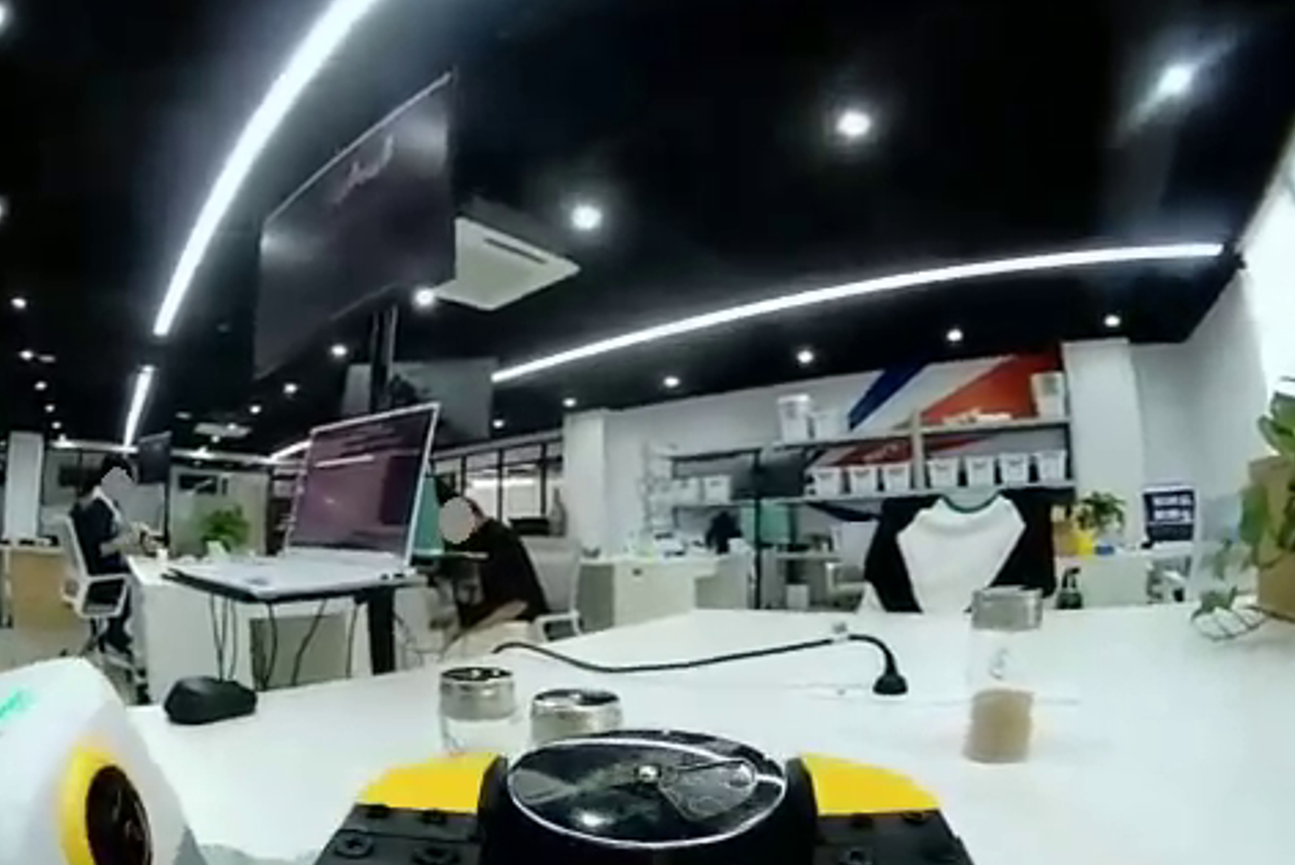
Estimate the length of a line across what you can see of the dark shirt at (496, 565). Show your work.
True size ≈ 36.9 cm
Edge pixels: (490, 519), (502, 606)
Apparent size = √((502 − 490)² + (606 − 519)²) = 88 px
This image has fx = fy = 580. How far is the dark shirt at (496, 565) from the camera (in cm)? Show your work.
Depth = focal length × true size / apparent size = 580 × 36.9 / 88 = 243.2 cm
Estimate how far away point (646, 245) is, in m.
3.667
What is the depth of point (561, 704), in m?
0.268
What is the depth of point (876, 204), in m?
3.104
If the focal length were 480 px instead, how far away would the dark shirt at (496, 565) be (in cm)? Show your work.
Depth = focal length × true size / apparent size = 480 × 36.9 / 88 = 201.3 cm
